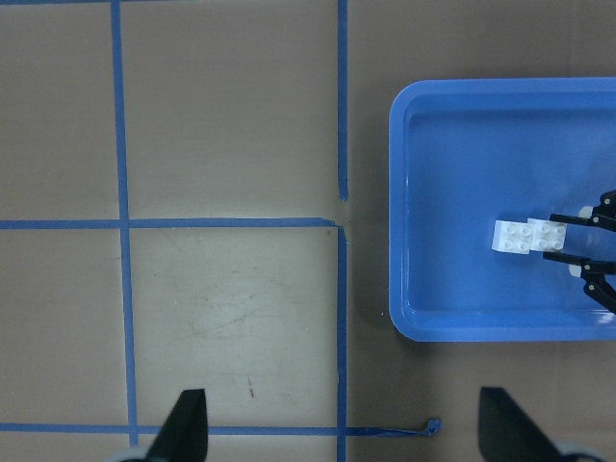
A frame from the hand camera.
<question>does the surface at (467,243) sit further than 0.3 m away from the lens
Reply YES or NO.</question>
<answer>YES</answer>
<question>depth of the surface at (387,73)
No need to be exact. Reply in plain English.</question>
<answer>In this image, the depth of the surface at (387,73) is roughly 0.47 m.</answer>
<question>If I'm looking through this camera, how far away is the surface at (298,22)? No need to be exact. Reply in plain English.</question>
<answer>In this image, the depth of the surface at (298,22) is roughly 0.47 m.</answer>
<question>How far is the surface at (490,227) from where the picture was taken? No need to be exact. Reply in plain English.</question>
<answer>The surface at (490,227) lies at roughly 0.48 m from the camera.</answer>
